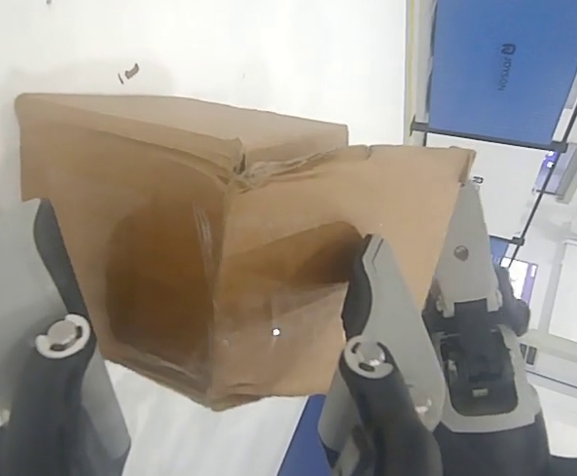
Q: How much larger is the depth of pixel (558, 75) than that of pixel (219, 460), in feet?
A: 9.5
Q: depth check: the carton at (206, 248) vs pixel (509, 95), which is farther
A: pixel (509, 95)
Q: In terms of distance to the camera, which is greater: pixel (36, 131) or pixel (451, 17)?
A: pixel (451, 17)
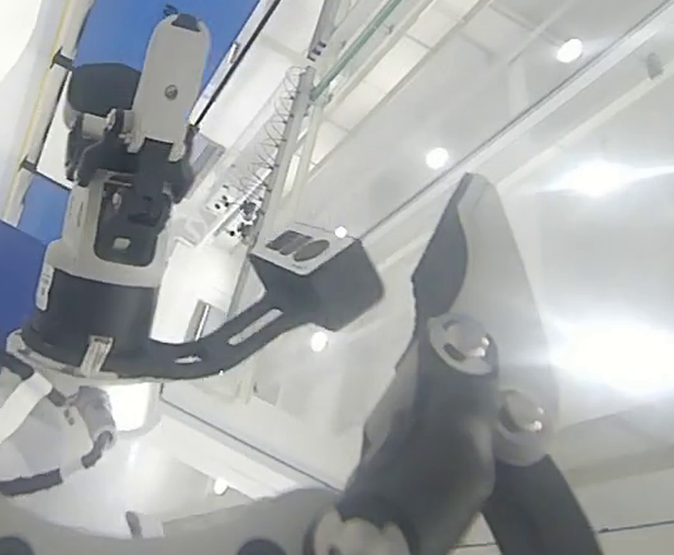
Q: depth check: pixel (612, 436) vs pixel (128, 36), which is farther
A: pixel (612, 436)
Q: In terms of distance to the camera, which is greater: pixel (673, 178) or pixel (497, 114)?
A: pixel (497, 114)
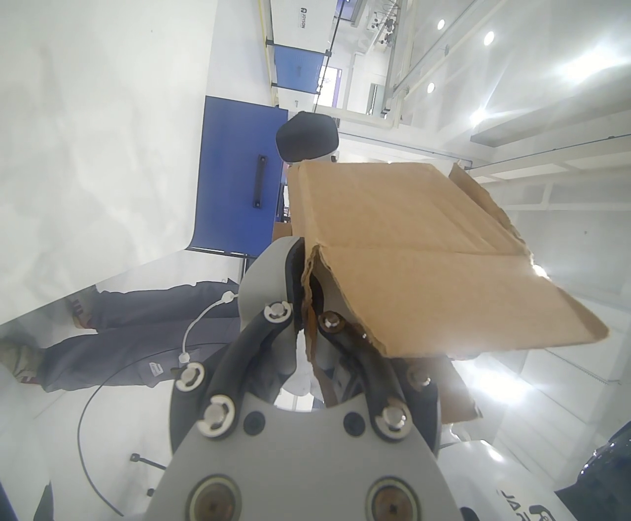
Q: depth check: the carton at (419, 277) vs pixel (92, 213), which is farther
A: pixel (92, 213)
Q: In terms of distance to the camera, which is greater: pixel (423, 129) or pixel (202, 24)?
A: pixel (423, 129)
